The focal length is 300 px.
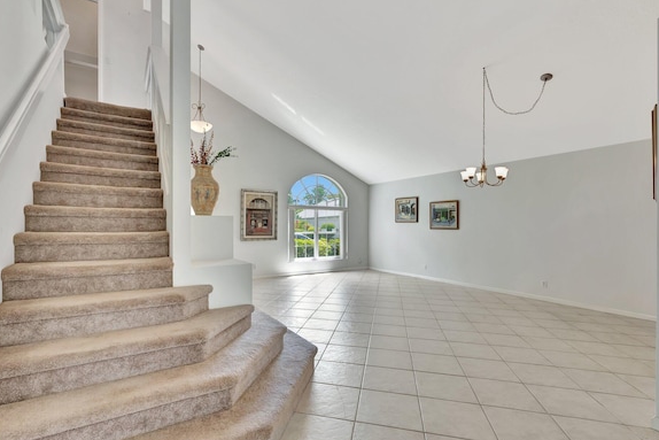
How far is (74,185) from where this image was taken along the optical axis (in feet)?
7.59

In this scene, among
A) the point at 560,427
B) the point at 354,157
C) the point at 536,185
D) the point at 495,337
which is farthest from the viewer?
the point at 354,157

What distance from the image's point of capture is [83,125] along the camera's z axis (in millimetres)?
3035

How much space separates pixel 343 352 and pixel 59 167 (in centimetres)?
296

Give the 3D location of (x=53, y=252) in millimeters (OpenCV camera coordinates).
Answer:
(-1852, 217, 1906)

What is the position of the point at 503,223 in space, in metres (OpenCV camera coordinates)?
(3.15, 0.07, 5.63)

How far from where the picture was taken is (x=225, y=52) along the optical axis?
5.42 m

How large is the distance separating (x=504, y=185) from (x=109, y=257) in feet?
19.8

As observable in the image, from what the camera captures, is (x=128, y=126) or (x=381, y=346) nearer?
(x=381, y=346)

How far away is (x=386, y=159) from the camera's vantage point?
6817 mm

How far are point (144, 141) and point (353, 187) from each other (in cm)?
580

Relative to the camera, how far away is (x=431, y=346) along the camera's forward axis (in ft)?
9.85

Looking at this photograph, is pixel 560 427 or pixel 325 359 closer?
pixel 560 427

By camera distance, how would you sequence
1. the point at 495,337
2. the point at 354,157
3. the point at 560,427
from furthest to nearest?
the point at 354,157
the point at 495,337
the point at 560,427

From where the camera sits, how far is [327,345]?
2932 mm

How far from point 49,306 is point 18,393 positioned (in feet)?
1.40

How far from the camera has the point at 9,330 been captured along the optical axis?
4.57 ft

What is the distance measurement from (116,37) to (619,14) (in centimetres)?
717

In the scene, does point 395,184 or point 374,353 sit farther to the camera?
point 395,184

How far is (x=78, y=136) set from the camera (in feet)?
9.24

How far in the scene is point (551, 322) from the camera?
392 centimetres

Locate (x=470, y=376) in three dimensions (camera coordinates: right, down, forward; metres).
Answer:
(1.11, 1.24, 2.42)

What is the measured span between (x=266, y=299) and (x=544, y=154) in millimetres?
5097
